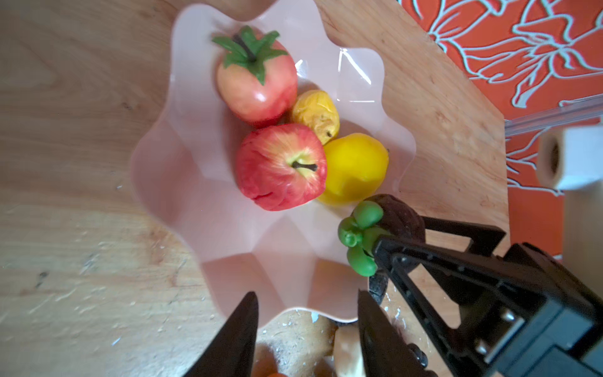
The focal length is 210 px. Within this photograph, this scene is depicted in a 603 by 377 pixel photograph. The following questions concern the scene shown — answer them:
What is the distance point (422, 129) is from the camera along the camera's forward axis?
0.383 metres

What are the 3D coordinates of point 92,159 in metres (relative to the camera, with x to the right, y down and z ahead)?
(-0.150, -0.015, 0.149)

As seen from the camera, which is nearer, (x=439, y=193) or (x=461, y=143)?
(x=439, y=193)

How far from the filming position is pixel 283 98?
0.158 meters

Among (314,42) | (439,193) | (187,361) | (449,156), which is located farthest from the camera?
(449,156)

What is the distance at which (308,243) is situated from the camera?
8.36 inches

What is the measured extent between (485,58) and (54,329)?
0.744 metres

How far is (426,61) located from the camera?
0.417m

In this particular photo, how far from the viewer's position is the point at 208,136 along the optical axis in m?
0.159

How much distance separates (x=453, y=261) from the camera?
4.79 inches

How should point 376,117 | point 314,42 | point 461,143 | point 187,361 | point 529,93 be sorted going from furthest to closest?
point 529,93 > point 461,143 > point 376,117 > point 314,42 > point 187,361

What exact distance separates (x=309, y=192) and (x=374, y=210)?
51 mm

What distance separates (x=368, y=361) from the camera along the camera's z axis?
0.261ft

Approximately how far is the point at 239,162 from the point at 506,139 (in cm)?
88.1

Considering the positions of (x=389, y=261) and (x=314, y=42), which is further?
(x=314, y=42)

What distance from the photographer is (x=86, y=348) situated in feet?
0.454

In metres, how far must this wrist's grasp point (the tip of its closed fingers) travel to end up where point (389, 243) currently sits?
0.078

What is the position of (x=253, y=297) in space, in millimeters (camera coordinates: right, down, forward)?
(-22, 45, 89)

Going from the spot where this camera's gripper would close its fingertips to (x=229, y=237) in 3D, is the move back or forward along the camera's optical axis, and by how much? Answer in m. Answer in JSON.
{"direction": "forward", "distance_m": 0.066}

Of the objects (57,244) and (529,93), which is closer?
(57,244)

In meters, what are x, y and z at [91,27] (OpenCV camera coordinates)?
(-0.157, -0.107, 0.155)

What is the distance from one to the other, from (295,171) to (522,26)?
561 millimetres

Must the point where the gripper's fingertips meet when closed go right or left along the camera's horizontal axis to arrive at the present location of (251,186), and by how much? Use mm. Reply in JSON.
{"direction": "left", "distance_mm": 41}

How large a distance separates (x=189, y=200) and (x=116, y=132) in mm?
81

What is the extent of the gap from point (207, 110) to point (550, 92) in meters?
0.815

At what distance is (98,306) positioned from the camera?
14.3 cm

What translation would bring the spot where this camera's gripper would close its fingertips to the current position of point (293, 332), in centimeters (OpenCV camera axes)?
(-1.1, 9.3, 12.1)
